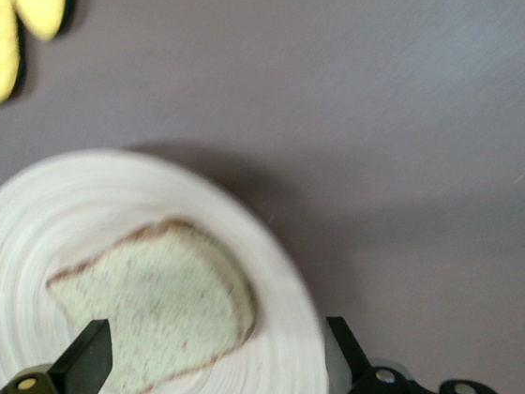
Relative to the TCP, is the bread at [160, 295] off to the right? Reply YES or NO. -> NO
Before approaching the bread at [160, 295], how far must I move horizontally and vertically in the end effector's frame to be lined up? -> Move 4.4 centimetres left and 2.1 centimetres down.
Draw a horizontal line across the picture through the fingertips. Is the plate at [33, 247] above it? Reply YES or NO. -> YES.
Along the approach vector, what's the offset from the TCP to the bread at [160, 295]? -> That'd be 8.3 centimetres.
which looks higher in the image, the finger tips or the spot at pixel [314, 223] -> The spot at pixel [314, 223] is higher in the image.
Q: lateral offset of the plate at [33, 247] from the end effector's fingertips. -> 15.2 centimetres left, approximately.
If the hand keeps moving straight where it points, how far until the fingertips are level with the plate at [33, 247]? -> Close to 12.2 centimetres.
